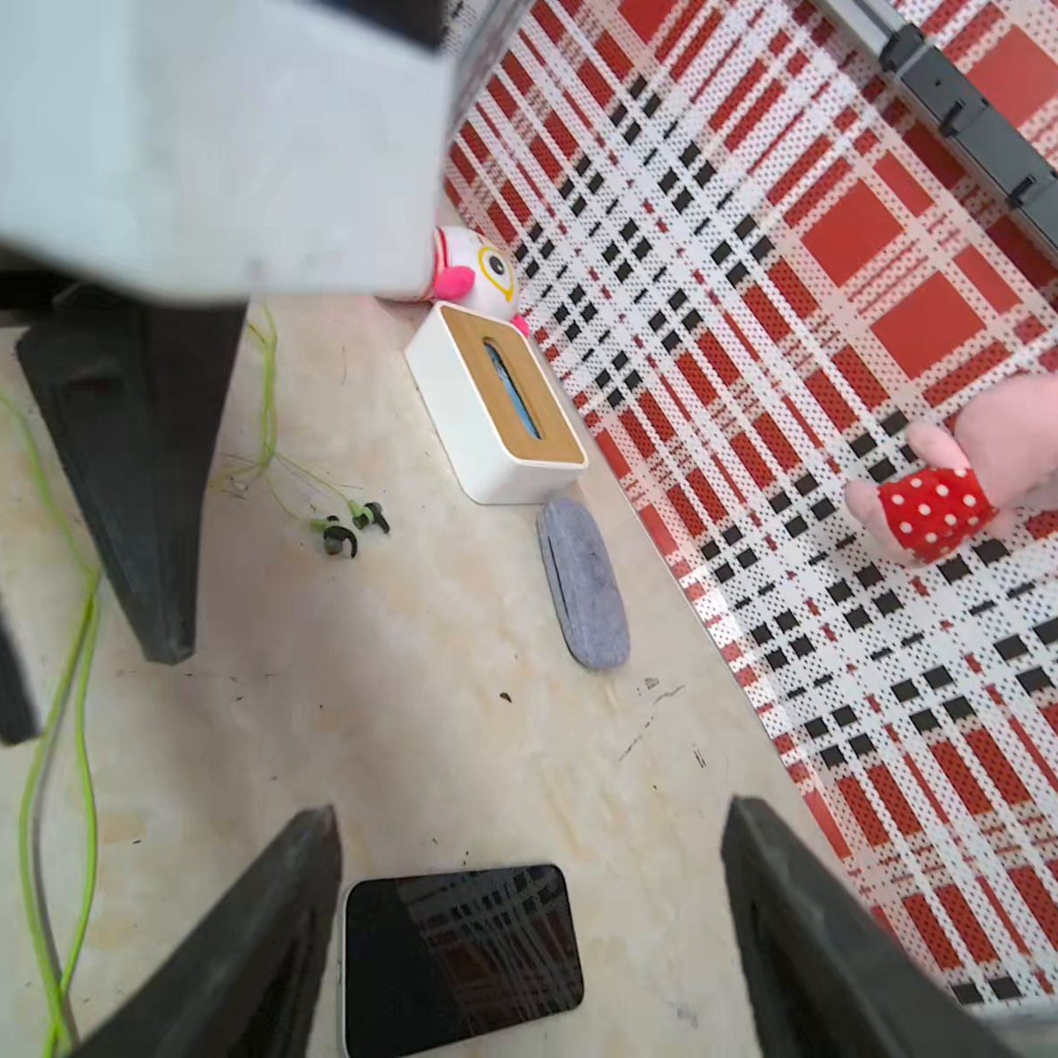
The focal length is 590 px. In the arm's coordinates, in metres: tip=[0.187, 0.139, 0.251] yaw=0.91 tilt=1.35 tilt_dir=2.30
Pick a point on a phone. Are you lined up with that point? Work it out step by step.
Phone: at (462, 964)
Where the gripper would land if it went straight down: (115, 1048)
Error right in the image ≈ 0.149 m
Error up in the image ≈ 0.046 m
Image right, in the arm's axes = (cos(yaw), sin(yaw)) = (cos(0.91), sin(0.91)) = (0.614, 0.790)
Image up, in the arm's axes = (-sin(yaw), cos(yaw)) = (-0.790, 0.614)
Move = error right · image right + error up · image up = 0.149 · (0.614, 0.790) + 0.046 · (-0.790, 0.614) = (0.055, 0.146) m
Target = tip + move = (0.187, 0.139) + (0.055, 0.146) = (0.242, 0.285) m
Length of the move = √(0.055² + 0.146²) = 0.156 m
Lined up (within 0.02 m)? 0.156 ≥ 0.02, so no
